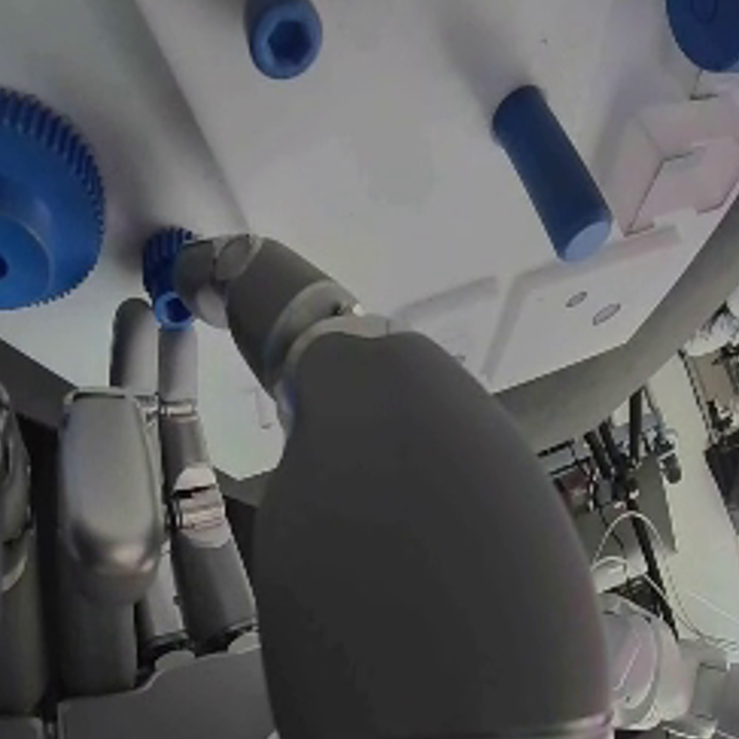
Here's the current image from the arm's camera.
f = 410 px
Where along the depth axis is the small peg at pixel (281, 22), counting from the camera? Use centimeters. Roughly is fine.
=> About 6 cm.
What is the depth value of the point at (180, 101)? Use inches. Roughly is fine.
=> About 3 in.
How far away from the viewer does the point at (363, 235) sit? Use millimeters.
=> About 136 mm.
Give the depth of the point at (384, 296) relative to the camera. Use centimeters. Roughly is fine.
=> About 18 cm.
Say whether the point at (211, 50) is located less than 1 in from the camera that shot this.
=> No.
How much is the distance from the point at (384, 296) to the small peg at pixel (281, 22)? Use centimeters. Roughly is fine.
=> About 12 cm.
